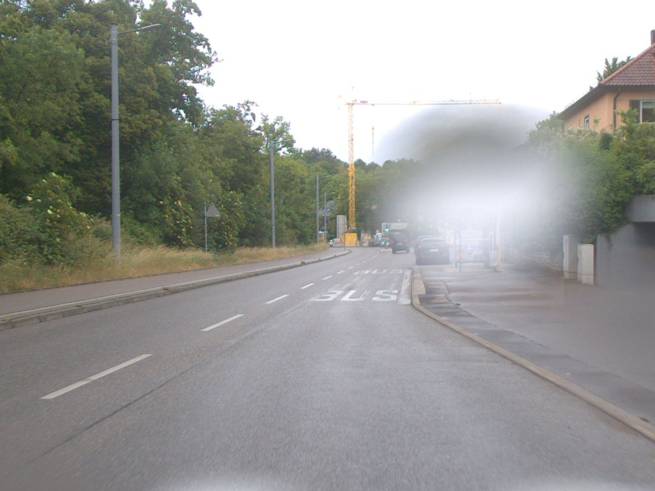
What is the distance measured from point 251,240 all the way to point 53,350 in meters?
53.5

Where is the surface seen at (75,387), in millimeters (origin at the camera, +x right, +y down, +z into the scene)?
(-2533, 1363, 8502)

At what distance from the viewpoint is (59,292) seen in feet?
69.3

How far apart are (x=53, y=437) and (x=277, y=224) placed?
225 feet

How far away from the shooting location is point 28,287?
71.2 ft

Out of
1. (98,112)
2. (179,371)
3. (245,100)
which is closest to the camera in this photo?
(179,371)

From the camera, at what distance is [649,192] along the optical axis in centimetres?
2296

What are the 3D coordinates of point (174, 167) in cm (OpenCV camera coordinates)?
(-747, -365, 4084)

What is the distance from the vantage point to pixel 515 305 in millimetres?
16700

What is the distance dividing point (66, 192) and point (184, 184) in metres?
12.5

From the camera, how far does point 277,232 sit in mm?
74193

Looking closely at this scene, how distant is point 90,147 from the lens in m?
38.2

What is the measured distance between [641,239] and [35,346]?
17.9 metres

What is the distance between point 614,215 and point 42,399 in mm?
18554

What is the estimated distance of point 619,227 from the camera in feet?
76.1

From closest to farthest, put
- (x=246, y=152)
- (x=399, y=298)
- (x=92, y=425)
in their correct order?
(x=92, y=425) < (x=399, y=298) < (x=246, y=152)

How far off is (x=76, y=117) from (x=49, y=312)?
26280 millimetres

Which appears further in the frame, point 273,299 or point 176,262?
point 176,262

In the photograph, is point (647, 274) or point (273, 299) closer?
point (273, 299)

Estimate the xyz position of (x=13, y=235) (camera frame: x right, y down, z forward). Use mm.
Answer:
(-8894, -279, 24111)

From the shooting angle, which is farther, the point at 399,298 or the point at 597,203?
the point at 597,203

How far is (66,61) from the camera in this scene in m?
31.9

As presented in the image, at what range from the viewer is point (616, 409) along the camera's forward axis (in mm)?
7114
